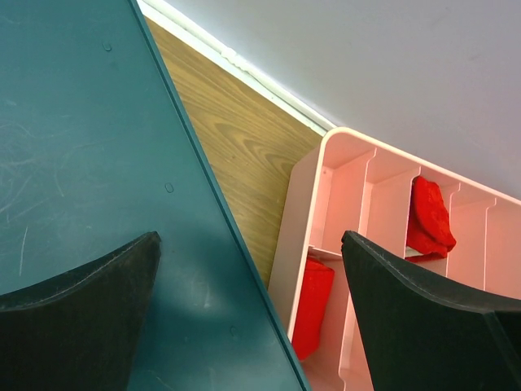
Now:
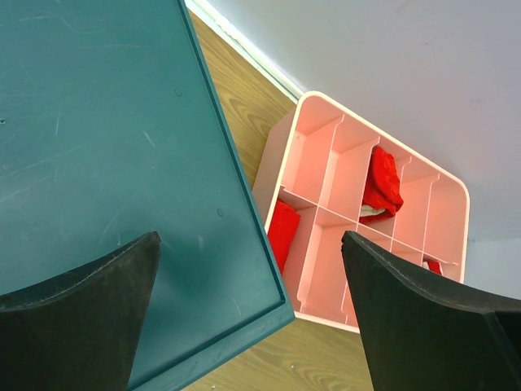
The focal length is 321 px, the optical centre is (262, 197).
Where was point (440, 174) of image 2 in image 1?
[496, 199]
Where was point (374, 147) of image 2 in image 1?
[415, 179]
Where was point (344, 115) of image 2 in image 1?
[376, 148]
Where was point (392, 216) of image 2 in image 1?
[444, 257]
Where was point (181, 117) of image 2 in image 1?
[176, 218]
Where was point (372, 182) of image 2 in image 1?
[416, 221]
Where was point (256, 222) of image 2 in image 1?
[279, 335]
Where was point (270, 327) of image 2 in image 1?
out of view
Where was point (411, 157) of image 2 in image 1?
[460, 184]
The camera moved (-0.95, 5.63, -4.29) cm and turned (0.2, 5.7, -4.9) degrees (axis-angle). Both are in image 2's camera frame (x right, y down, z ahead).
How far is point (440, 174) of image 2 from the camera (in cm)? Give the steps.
In image 1: (496, 199)
Lens distortion: small
Corrected for the turn = (496, 199) rotated by (-0.2, -5.7, 4.9) degrees = (449, 217)
Shift in y = 217 - 174 = 43 px
Pixels from centre = 217 - 197 = 20 px
Depth = (focal length * move down - pixels from centre * move ahead) / shift = (321 * 5.63 - 20 * (-4.29)) / 43 = (1807.23 - (-85.8)) / 43 = 1893.03 / 43 = 44.0 cm
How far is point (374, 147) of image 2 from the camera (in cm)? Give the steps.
In image 1: (415, 179)
Lens distortion: small
Corrected for the turn = (415, 179) rotated by (-0.2, -5.7, 4.9) degrees = (378, 192)
Shift in y = 192 - 147 = 45 px
Pixels from centre = 192 - 197 = -5 px
Depth = (focal length * move down - pixels from centre * move ahead) / shift = (321 * 5.63 - (-5) * (-4.29)) / 45 = (1807.23 - 21.45) / 45 = 1785.78 / 45 = 39.7 cm
